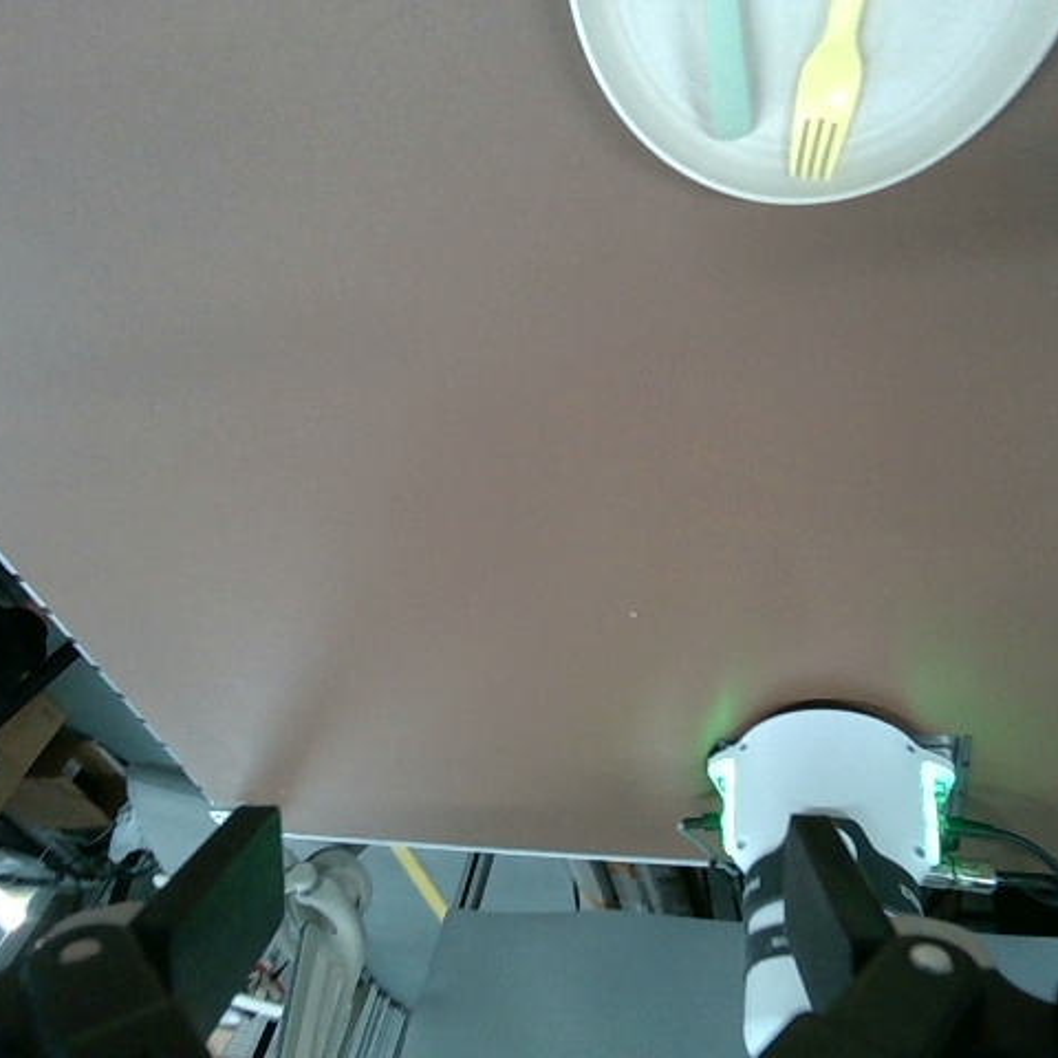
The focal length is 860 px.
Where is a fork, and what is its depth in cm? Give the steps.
Pixel: (832, 76)
Opposite edges: (798, 80), (858, 95)
Size in pixels = sqrt((858 - 798)^2 + (95 - 80)^2) = 62 px
Physical size: about 2.7 cm
Depth = focal length * physical size / size in pixels = 860 * 2.7 / 62 = 37.5 cm
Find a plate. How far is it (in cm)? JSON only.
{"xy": [944, 65], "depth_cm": 35.7}
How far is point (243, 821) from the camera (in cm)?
14.0
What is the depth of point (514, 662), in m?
0.672
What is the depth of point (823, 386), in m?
0.467
